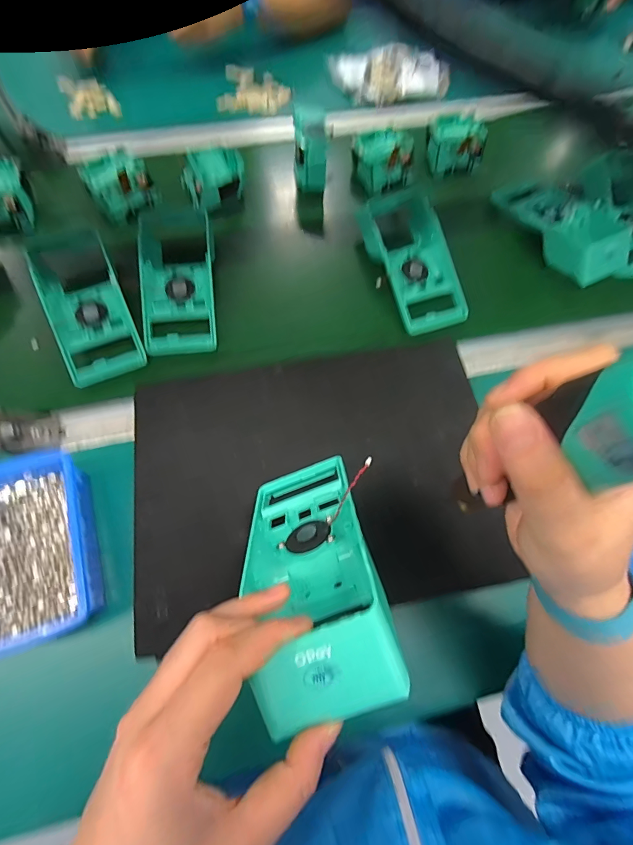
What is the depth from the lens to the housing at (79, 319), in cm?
44.4
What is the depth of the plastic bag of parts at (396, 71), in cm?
63.7
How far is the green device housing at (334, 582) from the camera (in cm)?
26.9
